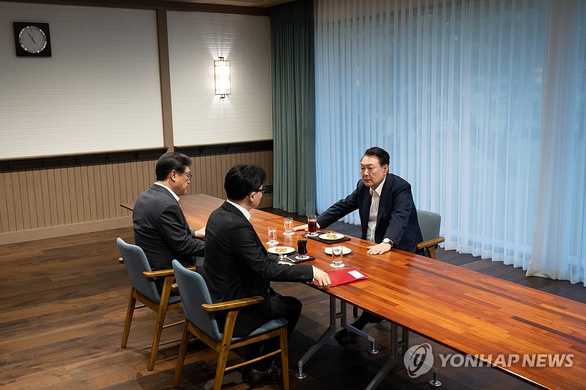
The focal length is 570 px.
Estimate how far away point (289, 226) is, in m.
4.03
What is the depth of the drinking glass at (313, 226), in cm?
399.8
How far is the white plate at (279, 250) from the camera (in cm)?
356.1
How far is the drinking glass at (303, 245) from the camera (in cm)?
346.2
